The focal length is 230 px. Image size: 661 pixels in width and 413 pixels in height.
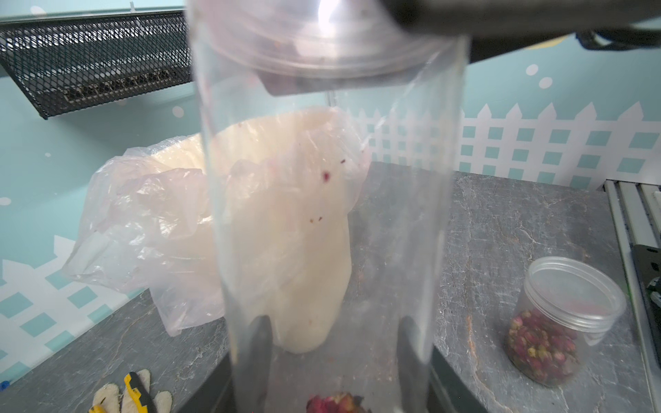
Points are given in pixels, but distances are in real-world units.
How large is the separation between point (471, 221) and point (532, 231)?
0.318 feet

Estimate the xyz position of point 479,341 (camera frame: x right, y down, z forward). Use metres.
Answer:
(0.185, 0.169, 0.294)

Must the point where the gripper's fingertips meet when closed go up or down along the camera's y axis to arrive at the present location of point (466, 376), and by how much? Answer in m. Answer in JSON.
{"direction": "down", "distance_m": 0.142}

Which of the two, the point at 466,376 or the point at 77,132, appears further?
the point at 77,132

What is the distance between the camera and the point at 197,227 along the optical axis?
14.0cm

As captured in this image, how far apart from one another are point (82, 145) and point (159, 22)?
0.816ft

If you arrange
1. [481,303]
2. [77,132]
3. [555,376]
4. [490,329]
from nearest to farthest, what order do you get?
[555,376] → [490,329] → [481,303] → [77,132]

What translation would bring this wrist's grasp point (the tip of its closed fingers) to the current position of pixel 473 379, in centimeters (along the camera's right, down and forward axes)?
(16.0, 14.2, 17.0)

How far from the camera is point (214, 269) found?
0.155 metres

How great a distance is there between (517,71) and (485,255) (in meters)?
0.402

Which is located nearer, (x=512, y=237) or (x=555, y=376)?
(x=555, y=376)

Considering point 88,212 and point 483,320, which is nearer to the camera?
point 88,212

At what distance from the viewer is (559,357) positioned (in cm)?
22.8

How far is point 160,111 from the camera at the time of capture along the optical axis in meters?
0.484

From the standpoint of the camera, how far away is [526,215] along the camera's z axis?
46.2 centimetres

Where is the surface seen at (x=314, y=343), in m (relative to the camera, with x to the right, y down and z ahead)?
(-0.006, 0.039, 0.067)

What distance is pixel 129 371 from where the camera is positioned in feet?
1.129

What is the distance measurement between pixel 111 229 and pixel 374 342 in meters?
0.161

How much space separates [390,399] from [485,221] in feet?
1.614

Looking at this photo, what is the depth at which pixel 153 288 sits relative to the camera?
15.0 centimetres

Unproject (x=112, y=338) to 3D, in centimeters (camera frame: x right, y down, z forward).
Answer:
(-38.2, 22.3, 39.7)

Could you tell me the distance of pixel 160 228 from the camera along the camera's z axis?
139mm

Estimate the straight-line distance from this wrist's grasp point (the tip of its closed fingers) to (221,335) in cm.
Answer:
35.7

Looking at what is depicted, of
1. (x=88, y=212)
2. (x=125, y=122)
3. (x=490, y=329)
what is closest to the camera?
(x=88, y=212)

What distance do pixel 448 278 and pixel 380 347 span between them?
366mm

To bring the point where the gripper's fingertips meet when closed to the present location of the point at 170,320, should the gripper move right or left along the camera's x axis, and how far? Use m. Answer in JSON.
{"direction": "left", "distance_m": 0.115}

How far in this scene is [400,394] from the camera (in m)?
0.074
